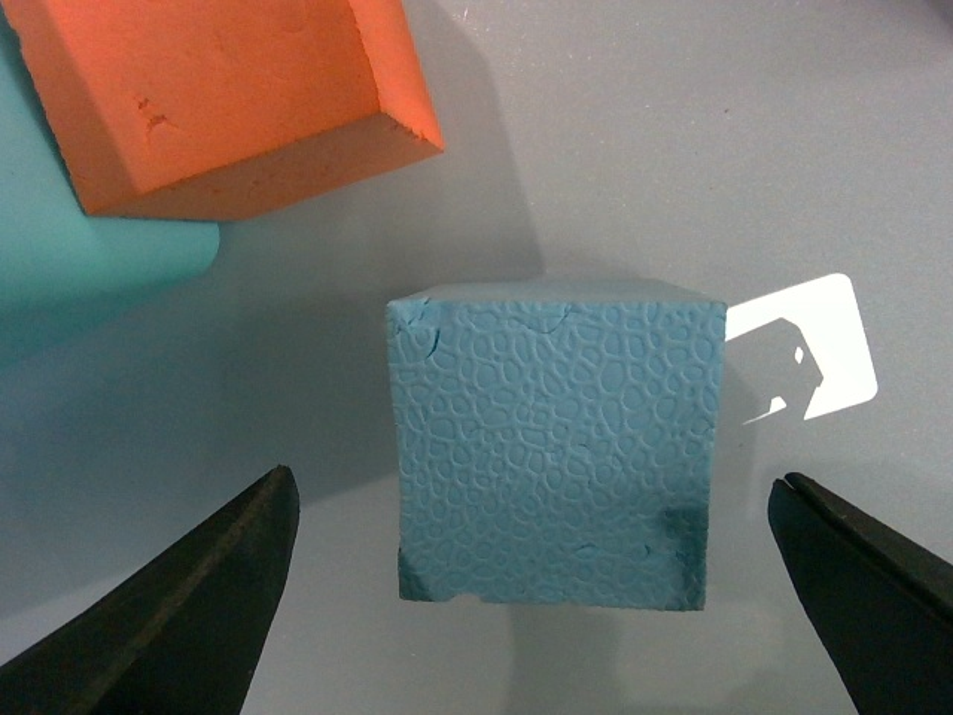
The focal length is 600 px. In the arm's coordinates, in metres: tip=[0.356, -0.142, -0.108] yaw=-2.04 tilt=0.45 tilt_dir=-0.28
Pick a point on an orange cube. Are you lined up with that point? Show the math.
Orange cube: at (222, 91)
Spot straight below the gripper: (527, 482)
Offset right in the image: about -0.056 m
Offset up in the image: about 0.068 m
Image right, in the arm's axes = (cos(yaw), sin(yaw)) = (cos(-2.04), sin(-2.04)) = (-0.452, -0.892)
Image up, in the arm's axes = (-sin(yaw), cos(yaw)) = (0.892, -0.452)
Move = offset right * image right + offset up * image up = -0.056 * (-0.452, -0.892) + 0.068 * (0.892, -0.452) = (0.086, 0.019) m
Goal = tip + move = (0.356, -0.142) + (0.086, 0.019) = (0.442, -0.123) m
Length of the move = sqrt(0.086^2 + 0.019^2) = 0.088 m
Lined up (within 0.02 m)? 0.088 >= 0.02, so no
